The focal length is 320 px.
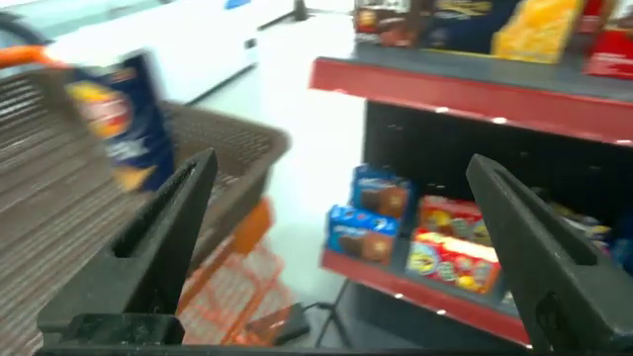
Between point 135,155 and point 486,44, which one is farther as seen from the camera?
point 486,44

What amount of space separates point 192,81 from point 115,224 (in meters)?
1.58

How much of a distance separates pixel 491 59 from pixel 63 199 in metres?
0.58

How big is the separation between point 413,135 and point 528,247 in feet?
2.15

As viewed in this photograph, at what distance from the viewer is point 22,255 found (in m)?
0.37

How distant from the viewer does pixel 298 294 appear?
105.7 centimetres

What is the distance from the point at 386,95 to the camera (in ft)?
1.33

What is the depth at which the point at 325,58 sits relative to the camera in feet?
1.40

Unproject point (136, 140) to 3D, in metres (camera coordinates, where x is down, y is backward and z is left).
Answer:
(-0.037, -0.287, 0.157)

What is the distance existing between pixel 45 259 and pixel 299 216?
0.93 metres

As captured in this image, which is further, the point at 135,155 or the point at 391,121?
the point at 391,121

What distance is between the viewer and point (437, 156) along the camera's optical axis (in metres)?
0.70

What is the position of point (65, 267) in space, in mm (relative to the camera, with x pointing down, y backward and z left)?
(94, -361, 277)

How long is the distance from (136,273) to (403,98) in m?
0.38

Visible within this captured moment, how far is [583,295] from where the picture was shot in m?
0.07

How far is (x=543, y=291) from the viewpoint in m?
0.08

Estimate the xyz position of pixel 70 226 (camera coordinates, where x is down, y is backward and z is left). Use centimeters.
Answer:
(5.5, -40.0, 30.1)

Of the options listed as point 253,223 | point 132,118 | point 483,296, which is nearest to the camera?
point 132,118

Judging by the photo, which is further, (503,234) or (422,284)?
(422,284)

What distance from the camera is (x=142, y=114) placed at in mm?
279

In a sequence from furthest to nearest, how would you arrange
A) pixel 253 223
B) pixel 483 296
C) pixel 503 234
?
1. pixel 483 296
2. pixel 253 223
3. pixel 503 234

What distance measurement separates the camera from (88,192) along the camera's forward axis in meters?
0.44

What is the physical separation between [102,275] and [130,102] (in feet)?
0.76
